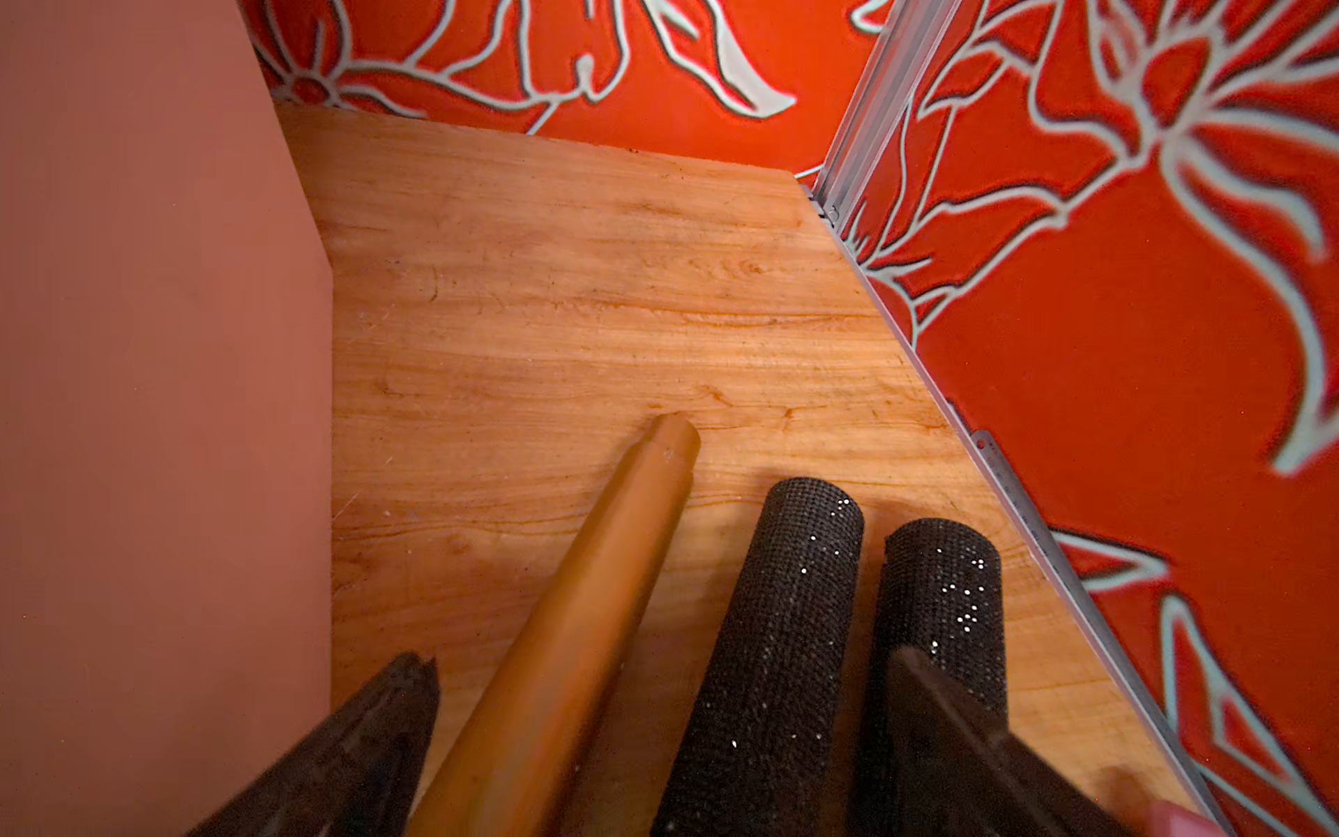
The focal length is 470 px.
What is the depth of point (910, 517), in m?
0.227
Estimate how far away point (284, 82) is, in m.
0.357
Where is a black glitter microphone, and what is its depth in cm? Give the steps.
Location: (750, 765)
Endpoints: (713, 649), (838, 692)
Size in pixels = sqrt((838 - 713)^2 + (692 - 649)^2) = 132 px
Real size: about 3.9 cm
Depth = focal length * real size / size in pixels = 470 * 3.9 / 132 = 13.9 cm
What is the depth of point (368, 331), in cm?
23.0
